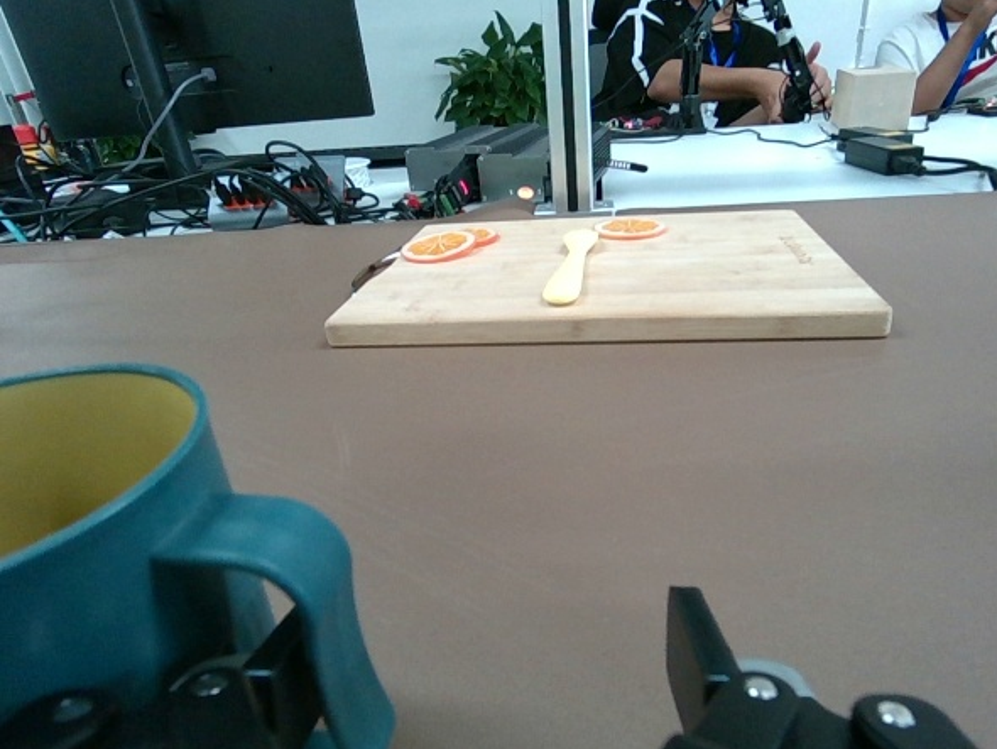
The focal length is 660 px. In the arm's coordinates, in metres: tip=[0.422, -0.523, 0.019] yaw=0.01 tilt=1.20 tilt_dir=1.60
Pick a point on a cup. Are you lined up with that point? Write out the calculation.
Cup: pixel (137, 562)
Spot straight below the gripper: (514, 704)
Gap right in the picture ≈ -0.052 m
Gap up in the picture ≈ -0.036 m (measured in the arm's xy plane; from this camera angle, the point appears above the landing spot)
Picture right, in the arm's axes = (cos(yaw), sin(yaw)) = (cos(0.01), sin(0.01)) = (1.000, 0.010)
Picture up, in the arm's axes = (-sin(yaw), cos(yaw)) = (-0.010, 1.000)
Move = gap right × picture right + gap up × picture up = -0.052 × (1.000, 0.010) + (-0.036) × (-0.010, 1.000) = (-0.052, -0.037) m
Goal = tip + move = (0.422, -0.523) + (-0.052, -0.037) = (0.370, -0.560) m
Length of the move = √((-0.052)² + (-0.037)²) = 0.064 m
Lined up (within 0.02 m)? 0.064 ≥ 0.02, so no
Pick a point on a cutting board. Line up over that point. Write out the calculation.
Cutting board: pixel (746, 274)
Spot straight below the gripper: (514, 704)
Gap right in the picture ≈ 0.142 m
Gap up in the picture ≈ 0.290 m
Picture right, in the arm's axes = (cos(yaw), sin(yaw)) = (cos(0.01), sin(0.01)) = (1.000, 0.010)
Picture up, in the arm's axes = (-sin(yaw), cos(yaw)) = (-0.010, 1.000)
Move = gap right × picture right + gap up × picture up = 0.142 × (1.000, 0.010) + 0.290 × (-0.010, 1.000) = (0.139, 0.291) m
Goal = tip + move = (0.422, -0.523) + (0.139, 0.291) = (0.561, -0.232) m
Length of the move = √(0.139² + 0.291²) = 0.322 m
Already lined up (within 0.02 m)? 0.322 ≥ 0.02, so no
